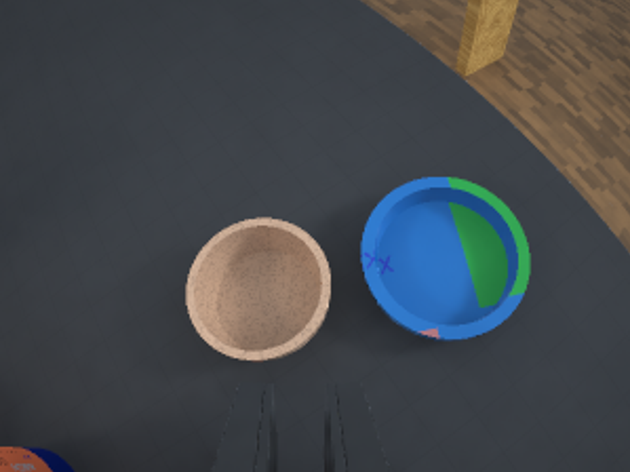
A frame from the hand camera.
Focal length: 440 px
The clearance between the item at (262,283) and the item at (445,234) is 1.2 centimeters.
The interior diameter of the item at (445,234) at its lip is 5.5 centimeters.
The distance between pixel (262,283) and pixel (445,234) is 7.4 centimeters.
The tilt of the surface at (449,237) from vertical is 90°.
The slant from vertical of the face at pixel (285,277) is 90°.
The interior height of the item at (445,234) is 0.9 centimeters.
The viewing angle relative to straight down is 25°.
